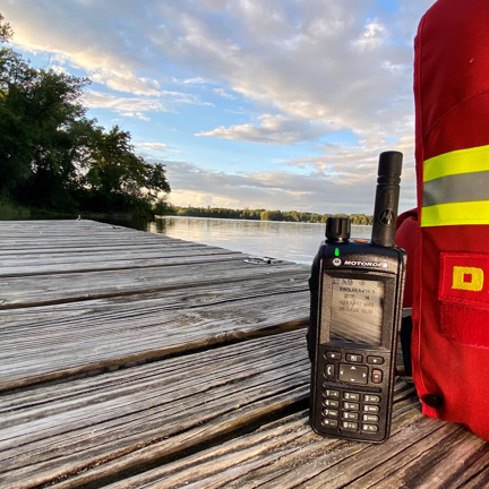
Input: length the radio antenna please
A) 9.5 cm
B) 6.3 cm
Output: B
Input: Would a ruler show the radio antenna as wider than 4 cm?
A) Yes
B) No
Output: B
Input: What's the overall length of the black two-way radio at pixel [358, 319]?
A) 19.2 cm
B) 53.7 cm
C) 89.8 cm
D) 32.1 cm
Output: A
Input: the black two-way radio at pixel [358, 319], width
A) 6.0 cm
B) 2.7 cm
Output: A
